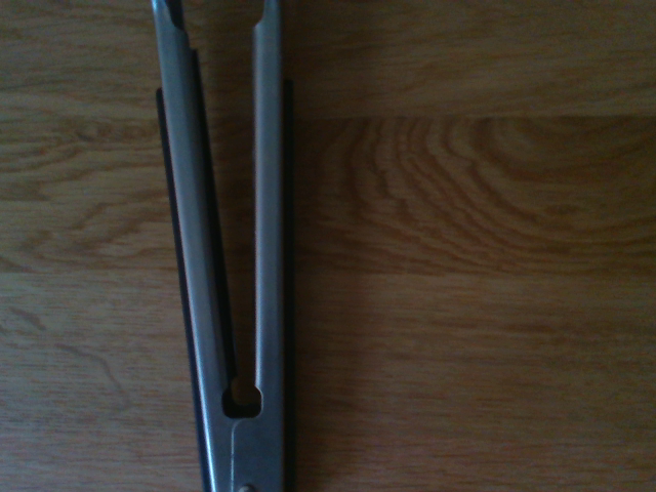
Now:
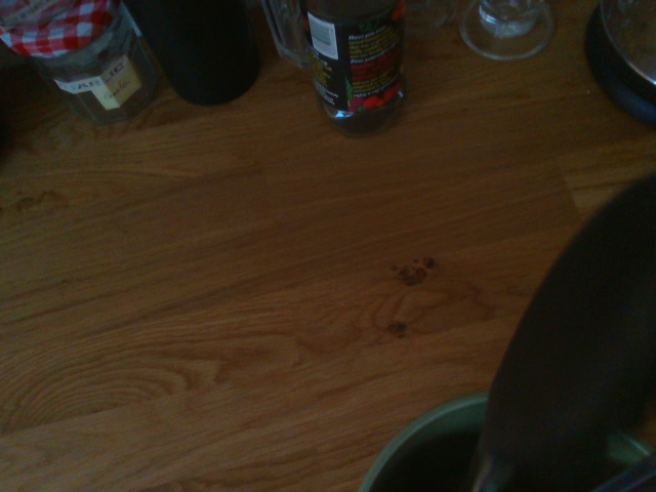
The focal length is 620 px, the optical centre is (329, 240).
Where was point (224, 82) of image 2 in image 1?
out of view
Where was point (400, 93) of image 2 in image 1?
out of view
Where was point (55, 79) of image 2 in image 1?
out of view
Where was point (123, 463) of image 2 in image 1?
[589, 76]
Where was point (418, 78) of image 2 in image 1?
out of view
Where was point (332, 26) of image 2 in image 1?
out of view
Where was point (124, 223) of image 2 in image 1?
out of view
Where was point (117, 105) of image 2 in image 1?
out of view
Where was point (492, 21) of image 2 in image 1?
out of view
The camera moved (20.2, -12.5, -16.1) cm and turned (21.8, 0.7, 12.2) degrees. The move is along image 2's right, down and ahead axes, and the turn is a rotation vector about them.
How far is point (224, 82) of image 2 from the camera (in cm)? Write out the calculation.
Same point in image 1: out of view, so can't triangulate
Estimated depth ≈ 46.3 cm
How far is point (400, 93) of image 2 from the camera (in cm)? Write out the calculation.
Same point in image 1: out of view, so can't triangulate
Estimated depth ≈ 43.4 cm
